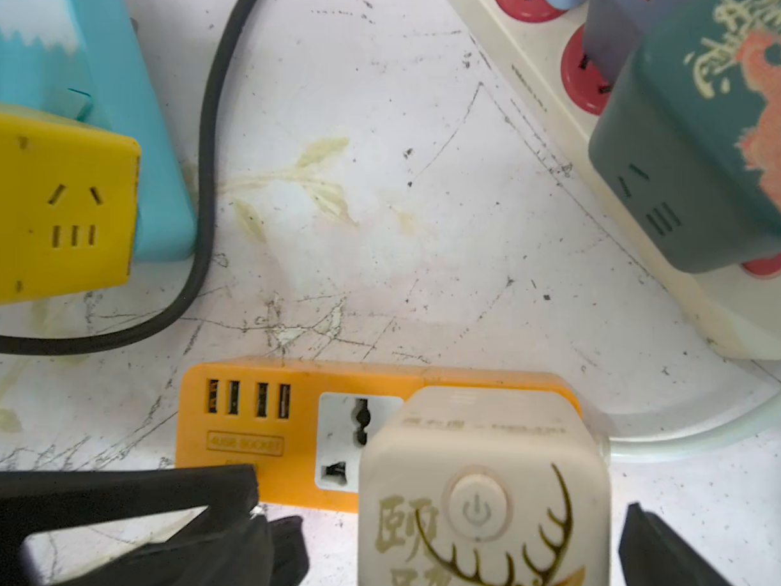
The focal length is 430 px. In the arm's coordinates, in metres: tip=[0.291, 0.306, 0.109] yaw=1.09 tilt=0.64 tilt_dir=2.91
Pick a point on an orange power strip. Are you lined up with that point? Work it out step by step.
Orange power strip: pixel (249, 403)
Going straight down, the gripper lands at: (443, 540)
Gap right in the image ≈ -0.089 m
Gap up in the image ≈ 0.022 m
Image right, in the arm's axes = (cos(yaw), sin(yaw)) = (cos(1.09), sin(1.09)) = (0.462, 0.887)
Image up, in the arm's axes = (-sin(yaw), cos(yaw)) = (-0.887, 0.462)
Move = gap right × image right + gap up × image up = -0.089 × (0.462, 0.887) + 0.022 × (-0.887, 0.462) = (-0.061, -0.069) m
New position = tip + move = (0.291, 0.306) + (-0.061, -0.069) = (0.230, 0.237) m
Length of the move = √((-0.061)² + (-0.069)²) = 0.092 m
Lined up (within 0.02 m)? 0.092 ≥ 0.02, so no
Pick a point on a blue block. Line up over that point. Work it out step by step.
Blue block: pixel (48, 52)
Going straight down, the gripper lands at: (443, 540)
Gap right in the image ≈ -0.181 m
Gap up in the image ≈ 0.161 m
Image right, in the arm's axes = (cos(yaw), sin(yaw)) = (cos(1.09), sin(1.09)) = (0.462, 0.887)
Image up, in the arm's axes = (-sin(yaw), cos(yaw)) = (-0.887, 0.462)
Move = gap right × image right + gap up × image up = -0.181 × (0.462, 0.887) + 0.161 × (-0.887, 0.462) = (-0.226, -0.086) m
New position = tip + move = (0.291, 0.306) + (-0.226, -0.086) = (0.065, 0.220) m
Length of the move = √((-0.226)² + (-0.086)²) = 0.242 m
Lined up to begin with (within 0.02 m)? 0.242 ≥ 0.02, so no
